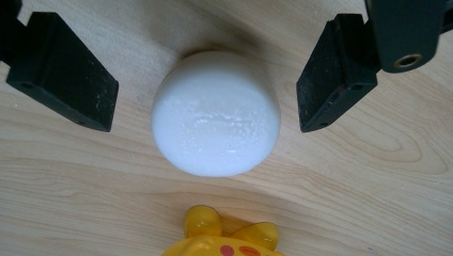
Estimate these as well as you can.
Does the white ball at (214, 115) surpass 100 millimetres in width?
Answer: No
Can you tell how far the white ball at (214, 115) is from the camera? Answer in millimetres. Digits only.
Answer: 106
